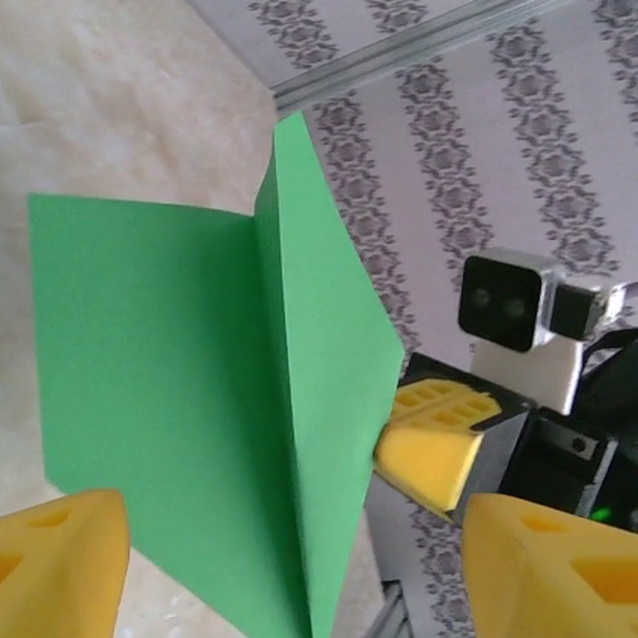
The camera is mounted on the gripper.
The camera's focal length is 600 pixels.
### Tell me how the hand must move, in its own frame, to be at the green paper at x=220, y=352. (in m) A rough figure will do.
In the gripper frame, the offset from the fingertips to the green paper at x=220, y=352 is 0.03 metres left, 0.04 metres down and 0.12 metres forward.

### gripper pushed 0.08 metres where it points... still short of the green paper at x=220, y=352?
Yes.

